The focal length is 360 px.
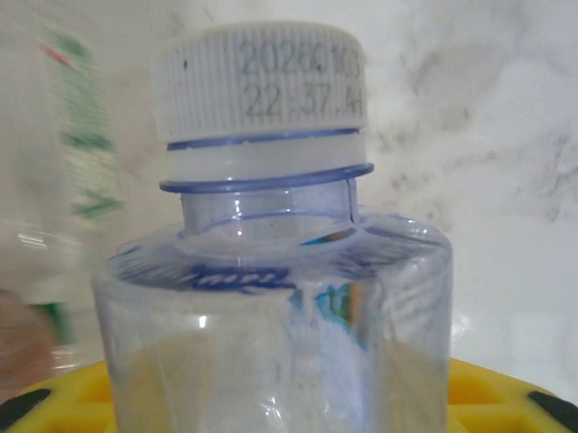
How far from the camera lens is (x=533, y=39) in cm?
16.3

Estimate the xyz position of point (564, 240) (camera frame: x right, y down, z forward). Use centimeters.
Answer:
(12.9, 1.0, 16.4)

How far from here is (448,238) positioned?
6.64 inches

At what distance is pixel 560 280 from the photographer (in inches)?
6.49

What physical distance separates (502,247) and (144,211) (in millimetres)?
176

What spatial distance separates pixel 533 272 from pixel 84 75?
215mm

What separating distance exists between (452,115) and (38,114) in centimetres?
20.9

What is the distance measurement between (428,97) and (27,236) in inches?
8.49

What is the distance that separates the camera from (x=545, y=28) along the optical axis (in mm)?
163

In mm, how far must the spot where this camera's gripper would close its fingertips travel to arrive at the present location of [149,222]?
118

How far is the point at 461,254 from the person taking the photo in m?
0.17

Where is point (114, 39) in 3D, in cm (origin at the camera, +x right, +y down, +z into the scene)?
(-8.9, -9.2, 18.0)

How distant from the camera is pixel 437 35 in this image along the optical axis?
16.7 cm

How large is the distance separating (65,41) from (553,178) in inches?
8.50

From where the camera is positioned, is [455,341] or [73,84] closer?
[73,84]

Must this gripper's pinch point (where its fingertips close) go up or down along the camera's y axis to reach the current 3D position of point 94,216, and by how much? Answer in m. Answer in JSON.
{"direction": "up", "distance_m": 0.037}

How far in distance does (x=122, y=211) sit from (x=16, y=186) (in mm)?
60

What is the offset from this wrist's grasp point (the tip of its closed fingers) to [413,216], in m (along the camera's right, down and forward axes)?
(0.059, -0.038, 0.077)

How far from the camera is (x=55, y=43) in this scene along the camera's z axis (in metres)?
0.13

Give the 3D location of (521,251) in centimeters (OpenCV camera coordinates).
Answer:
(11.0, 1.5, 16.6)

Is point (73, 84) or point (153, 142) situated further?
point (153, 142)

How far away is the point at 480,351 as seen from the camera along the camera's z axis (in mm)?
168

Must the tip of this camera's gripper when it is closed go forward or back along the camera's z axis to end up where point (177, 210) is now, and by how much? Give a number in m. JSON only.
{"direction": "forward", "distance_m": 0.086}

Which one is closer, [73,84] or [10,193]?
[73,84]

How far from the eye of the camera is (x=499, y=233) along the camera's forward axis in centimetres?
16.7

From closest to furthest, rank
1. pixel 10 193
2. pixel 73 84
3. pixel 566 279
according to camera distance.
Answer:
pixel 73 84, pixel 566 279, pixel 10 193

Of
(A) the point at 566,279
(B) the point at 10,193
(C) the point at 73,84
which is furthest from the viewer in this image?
(B) the point at 10,193
